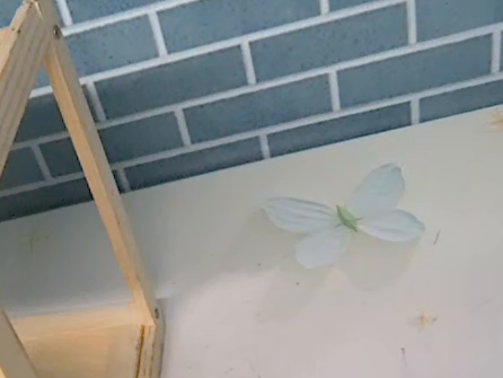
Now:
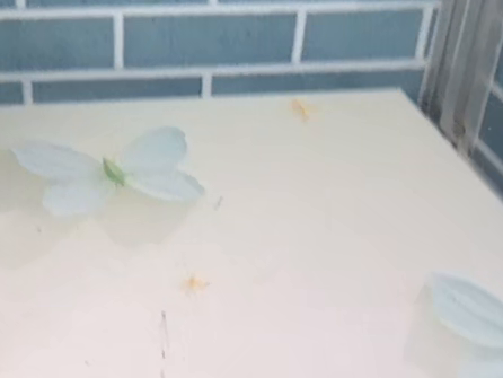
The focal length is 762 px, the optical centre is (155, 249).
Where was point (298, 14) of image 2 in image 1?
[493, 34]
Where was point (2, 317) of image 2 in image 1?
[285, 363]
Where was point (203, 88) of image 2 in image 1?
[412, 114]
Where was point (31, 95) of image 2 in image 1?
[268, 148]
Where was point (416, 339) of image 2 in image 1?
out of view
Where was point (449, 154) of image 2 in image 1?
out of view
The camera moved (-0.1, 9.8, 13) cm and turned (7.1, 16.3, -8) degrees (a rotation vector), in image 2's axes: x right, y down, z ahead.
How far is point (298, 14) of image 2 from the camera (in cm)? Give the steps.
Same point in image 1: (493, 34)
Lens distortion: small, but non-square pixels can throw off triangulation
Depth by eye ≈ 52.1 cm
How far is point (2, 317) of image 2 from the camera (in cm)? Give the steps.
Same point in image 1: (285, 363)
Lens distortion: small, but non-square pixels can throw off triangulation
Depth by eye ≈ 33.6 cm
